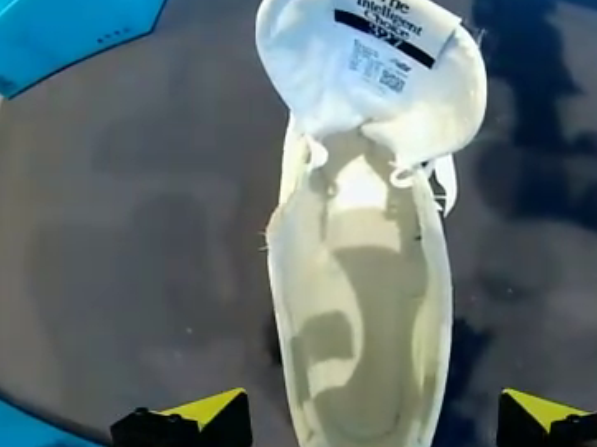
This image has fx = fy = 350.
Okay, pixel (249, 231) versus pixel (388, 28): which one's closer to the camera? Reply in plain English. Comparing how far pixel (249, 231) and pixel (388, 28) are from the camera, the nearer is pixel (388, 28).
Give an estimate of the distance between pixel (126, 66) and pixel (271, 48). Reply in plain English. Straight-line distance, pixel (126, 66) to pixel (271, 48): 11.9 in.
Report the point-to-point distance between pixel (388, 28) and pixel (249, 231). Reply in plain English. In the real scene, pixel (388, 28) and pixel (249, 231) are separated by 7.1 in, point to point.
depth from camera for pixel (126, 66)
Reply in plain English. Pixel (126, 66) has a depth from the camera of 12.4 in.
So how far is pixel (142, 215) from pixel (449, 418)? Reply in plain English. The 3D distance between pixel (142, 215) and pixel (449, 418) comes to 11.0 in.
